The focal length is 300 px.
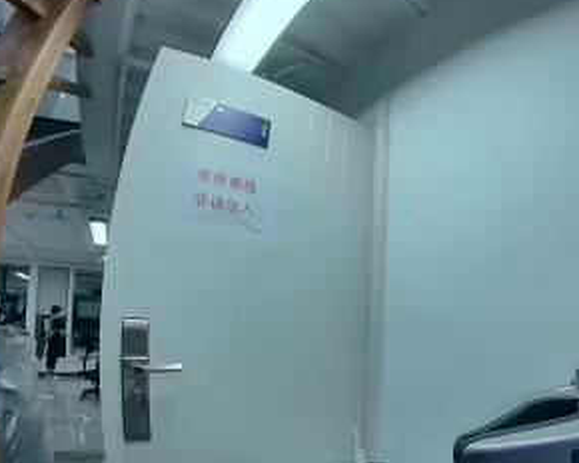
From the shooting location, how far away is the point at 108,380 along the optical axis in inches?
28.42

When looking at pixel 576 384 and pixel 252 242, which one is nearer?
pixel 576 384

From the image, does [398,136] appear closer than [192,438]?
No

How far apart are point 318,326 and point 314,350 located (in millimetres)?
86

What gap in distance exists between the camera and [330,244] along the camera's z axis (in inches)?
43.88

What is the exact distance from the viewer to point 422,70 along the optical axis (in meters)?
1.172

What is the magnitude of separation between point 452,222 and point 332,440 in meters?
0.889

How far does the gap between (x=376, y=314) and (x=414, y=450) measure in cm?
52.7

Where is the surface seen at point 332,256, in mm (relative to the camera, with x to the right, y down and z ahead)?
(154, 88, 1104)

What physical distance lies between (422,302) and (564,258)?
0.467 metres

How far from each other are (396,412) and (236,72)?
1357mm

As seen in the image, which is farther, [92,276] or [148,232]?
[92,276]

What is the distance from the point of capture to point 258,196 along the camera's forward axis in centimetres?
104.4

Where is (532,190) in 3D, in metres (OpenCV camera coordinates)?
(0.651, -0.155, 0.690)

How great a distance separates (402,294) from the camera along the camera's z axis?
1.001 meters

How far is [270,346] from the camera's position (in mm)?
928

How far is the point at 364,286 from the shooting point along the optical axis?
113.4 centimetres

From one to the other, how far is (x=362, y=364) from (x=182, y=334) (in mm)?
659

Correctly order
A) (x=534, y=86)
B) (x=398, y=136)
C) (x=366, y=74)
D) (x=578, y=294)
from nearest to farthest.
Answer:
(x=578, y=294) < (x=534, y=86) < (x=398, y=136) < (x=366, y=74)

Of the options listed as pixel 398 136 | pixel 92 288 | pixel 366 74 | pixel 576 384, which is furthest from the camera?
pixel 92 288

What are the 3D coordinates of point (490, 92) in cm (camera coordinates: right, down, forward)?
(62.5, -50.5, 87.6)

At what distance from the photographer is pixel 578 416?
9.9 cm

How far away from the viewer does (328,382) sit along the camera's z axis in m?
0.971
